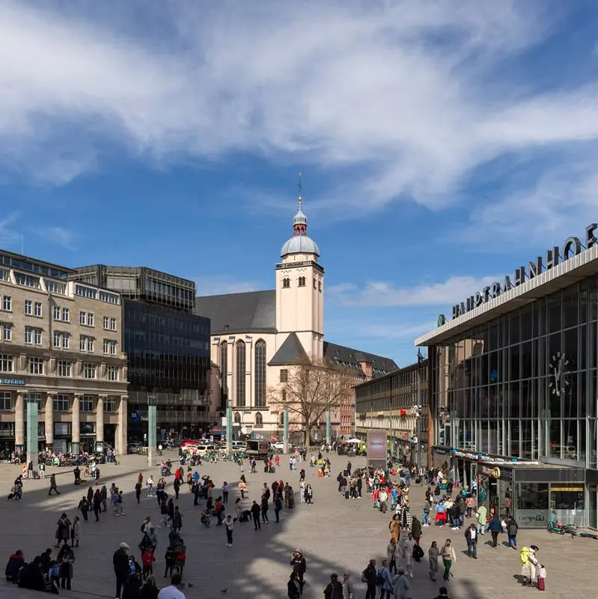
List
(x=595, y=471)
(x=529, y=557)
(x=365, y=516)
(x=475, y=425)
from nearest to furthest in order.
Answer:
1. (x=529, y=557)
2. (x=595, y=471)
3. (x=365, y=516)
4. (x=475, y=425)

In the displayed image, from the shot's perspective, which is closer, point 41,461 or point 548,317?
point 548,317

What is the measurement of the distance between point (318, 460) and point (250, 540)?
44.3 meters

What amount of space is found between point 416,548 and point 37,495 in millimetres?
29856

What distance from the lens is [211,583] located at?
74.4 ft

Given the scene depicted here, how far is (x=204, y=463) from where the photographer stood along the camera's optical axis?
75438mm

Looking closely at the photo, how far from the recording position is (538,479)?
3331 centimetres

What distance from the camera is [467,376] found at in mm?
50969

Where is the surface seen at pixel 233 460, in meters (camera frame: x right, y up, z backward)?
(-7.10, -17.31, -79.44)

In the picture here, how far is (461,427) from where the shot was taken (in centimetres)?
5234

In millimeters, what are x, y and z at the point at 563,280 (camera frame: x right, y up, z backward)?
(12125, 876, -33812)

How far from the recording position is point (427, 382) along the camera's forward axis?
6512 cm

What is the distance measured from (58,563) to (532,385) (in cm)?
2652

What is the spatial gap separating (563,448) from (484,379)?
39.5ft

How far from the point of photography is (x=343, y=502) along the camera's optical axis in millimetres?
44531

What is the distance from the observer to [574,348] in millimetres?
34219

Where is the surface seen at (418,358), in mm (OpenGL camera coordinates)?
(10941, -5368, -67312)

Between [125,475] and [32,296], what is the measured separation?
27.0 metres

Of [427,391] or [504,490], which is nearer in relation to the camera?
[504,490]

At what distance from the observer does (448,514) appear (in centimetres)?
3462

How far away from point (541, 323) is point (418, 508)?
39.6 ft

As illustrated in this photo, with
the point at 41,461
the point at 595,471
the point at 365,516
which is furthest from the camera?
the point at 41,461

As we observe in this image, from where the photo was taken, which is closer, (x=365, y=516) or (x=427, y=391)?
(x=365, y=516)
